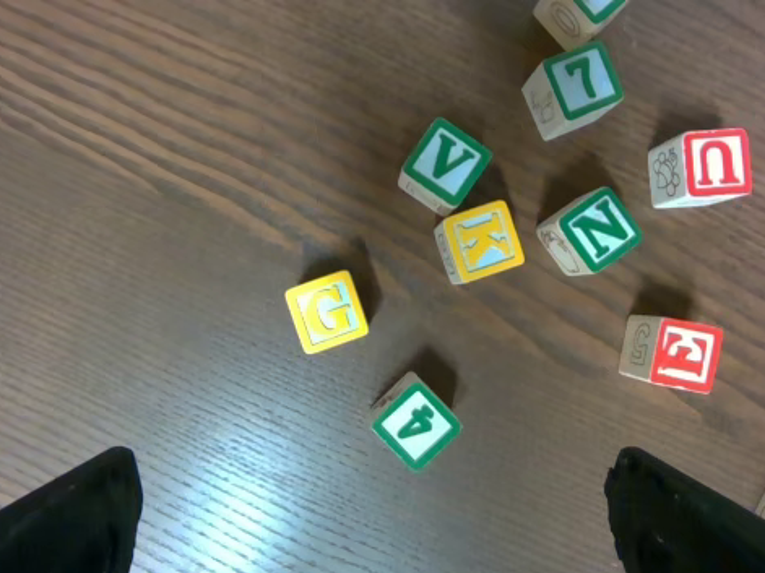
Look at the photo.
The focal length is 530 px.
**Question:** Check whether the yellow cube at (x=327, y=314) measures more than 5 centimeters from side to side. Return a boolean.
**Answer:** False

